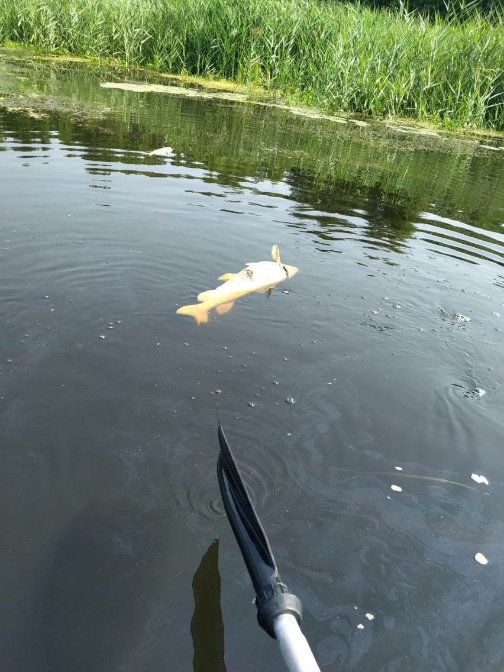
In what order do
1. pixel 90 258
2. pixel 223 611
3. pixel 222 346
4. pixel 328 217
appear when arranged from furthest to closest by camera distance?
pixel 328 217
pixel 90 258
pixel 222 346
pixel 223 611

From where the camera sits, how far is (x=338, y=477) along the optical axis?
279cm

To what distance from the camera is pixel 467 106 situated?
40.1ft

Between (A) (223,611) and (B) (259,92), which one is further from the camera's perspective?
(B) (259,92)

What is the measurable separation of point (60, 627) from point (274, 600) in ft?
2.80

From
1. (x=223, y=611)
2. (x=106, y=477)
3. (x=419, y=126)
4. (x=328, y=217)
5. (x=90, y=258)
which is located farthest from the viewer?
(x=419, y=126)

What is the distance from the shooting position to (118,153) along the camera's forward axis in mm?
7641

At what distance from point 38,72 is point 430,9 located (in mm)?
24998

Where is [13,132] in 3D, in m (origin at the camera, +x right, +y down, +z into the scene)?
(-3.40, -2.90, 7.92)

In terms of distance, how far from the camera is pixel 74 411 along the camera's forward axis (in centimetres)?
296

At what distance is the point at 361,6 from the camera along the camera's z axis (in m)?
17.9

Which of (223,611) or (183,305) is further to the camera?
(183,305)

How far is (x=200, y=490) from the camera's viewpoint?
2557 mm

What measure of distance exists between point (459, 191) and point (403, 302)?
4501 mm

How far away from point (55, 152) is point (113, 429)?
548 centimetres

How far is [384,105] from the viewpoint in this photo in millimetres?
12531

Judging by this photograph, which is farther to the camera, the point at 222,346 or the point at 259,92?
the point at 259,92

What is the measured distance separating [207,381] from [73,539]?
4.28 ft

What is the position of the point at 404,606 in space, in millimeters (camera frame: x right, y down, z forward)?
(608, 1081, 2221)

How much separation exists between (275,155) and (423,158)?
3025 millimetres

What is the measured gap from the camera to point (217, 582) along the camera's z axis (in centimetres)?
218

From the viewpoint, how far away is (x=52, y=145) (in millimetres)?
7496

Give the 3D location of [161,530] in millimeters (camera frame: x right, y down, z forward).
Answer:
(-386, 826, 2363)
